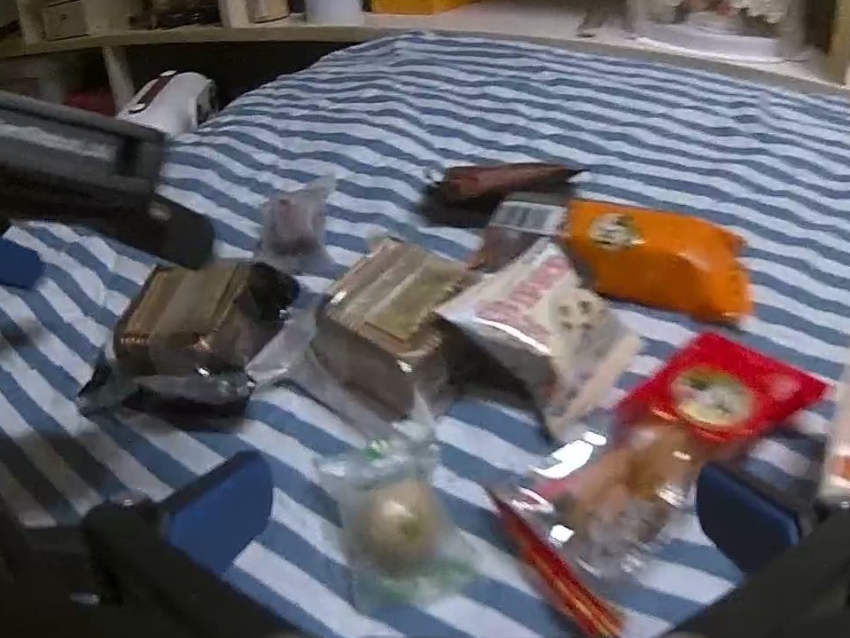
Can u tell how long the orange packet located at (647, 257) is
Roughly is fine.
9 centimeters.
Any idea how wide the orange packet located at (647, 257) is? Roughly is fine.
4 centimeters.
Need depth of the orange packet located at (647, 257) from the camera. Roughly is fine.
28 centimeters.
